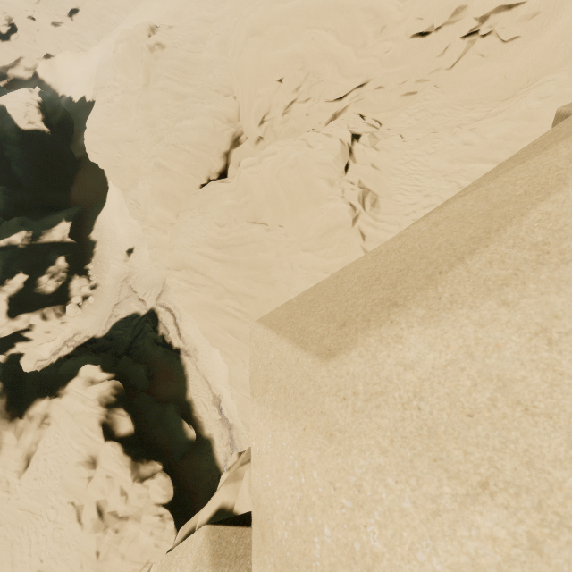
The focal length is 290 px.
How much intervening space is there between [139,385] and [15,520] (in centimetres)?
1138

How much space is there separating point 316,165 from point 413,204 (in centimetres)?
448

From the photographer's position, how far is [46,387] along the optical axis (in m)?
24.5

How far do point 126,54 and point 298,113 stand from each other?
2274cm

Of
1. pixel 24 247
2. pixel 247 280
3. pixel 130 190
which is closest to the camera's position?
pixel 247 280

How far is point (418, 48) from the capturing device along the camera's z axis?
1390 cm

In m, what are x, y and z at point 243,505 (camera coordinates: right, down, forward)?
(-1.10, 5.68, 7.40)

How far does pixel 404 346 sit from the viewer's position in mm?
493

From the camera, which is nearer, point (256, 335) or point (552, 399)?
point (552, 399)

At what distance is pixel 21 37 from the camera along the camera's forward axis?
65.4 m

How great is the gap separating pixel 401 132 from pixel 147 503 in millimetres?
28461

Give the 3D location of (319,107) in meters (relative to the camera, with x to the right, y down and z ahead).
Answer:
(2.07, -11.02, 17.67)

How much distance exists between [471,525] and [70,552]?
93.0 ft

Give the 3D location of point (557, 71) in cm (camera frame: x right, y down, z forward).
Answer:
(1086, -857, 1145)

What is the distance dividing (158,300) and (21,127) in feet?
127

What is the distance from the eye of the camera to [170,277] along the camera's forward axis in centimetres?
2245

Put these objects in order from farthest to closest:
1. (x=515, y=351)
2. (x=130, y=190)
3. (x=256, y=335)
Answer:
1. (x=130, y=190)
2. (x=256, y=335)
3. (x=515, y=351)

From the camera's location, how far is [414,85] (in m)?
14.9

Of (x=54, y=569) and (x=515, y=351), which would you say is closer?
(x=515, y=351)

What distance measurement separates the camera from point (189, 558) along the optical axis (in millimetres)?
1173

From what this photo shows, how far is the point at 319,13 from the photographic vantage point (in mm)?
14922

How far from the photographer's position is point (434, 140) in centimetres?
1259

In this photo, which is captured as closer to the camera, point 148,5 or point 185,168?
point 185,168
